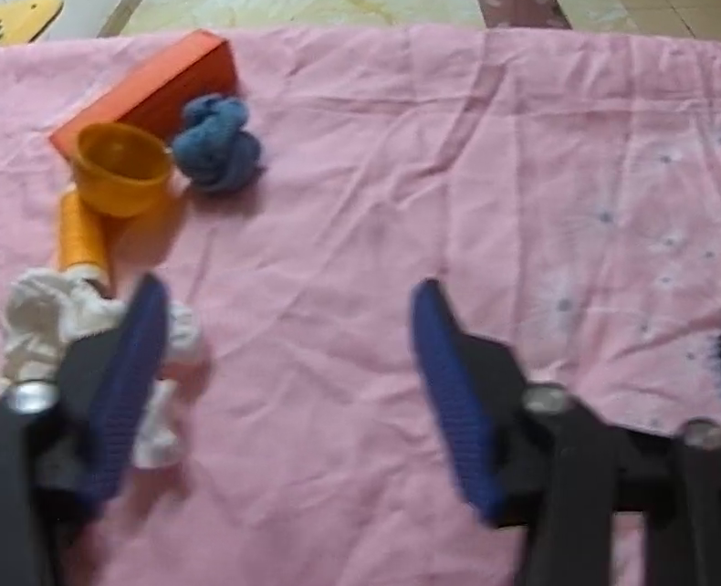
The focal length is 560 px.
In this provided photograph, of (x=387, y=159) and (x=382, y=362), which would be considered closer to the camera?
(x=382, y=362)

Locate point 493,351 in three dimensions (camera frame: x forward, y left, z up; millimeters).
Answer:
(101, -24, -11)

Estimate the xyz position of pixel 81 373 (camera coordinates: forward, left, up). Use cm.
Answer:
(8.4, 4.5, -1.5)

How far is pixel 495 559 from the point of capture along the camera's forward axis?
0.437ft

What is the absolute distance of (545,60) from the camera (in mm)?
219

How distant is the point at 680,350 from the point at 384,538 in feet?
0.333

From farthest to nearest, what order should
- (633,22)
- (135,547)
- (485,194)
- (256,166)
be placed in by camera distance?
1. (633,22)
2. (256,166)
3. (485,194)
4. (135,547)

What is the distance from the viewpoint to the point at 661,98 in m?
0.203

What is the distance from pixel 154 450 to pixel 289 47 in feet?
0.636

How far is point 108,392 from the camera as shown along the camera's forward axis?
3.20 inches

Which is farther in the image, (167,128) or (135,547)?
(167,128)

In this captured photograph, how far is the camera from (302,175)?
21.3 cm

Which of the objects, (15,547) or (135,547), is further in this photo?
(135,547)

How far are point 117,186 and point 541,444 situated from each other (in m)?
0.174

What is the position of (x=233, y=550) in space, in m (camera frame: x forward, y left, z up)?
(0.142, 0.032, -0.073)

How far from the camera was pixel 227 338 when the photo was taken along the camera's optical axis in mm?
180

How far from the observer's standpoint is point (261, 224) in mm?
203

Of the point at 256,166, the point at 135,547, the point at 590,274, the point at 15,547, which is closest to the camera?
the point at 15,547

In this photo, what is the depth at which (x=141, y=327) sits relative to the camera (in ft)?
0.328

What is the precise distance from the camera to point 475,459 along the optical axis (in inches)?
3.28

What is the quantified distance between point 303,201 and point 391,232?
0.037 metres

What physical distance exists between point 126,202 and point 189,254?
1.27 inches

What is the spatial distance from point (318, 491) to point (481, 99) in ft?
0.529
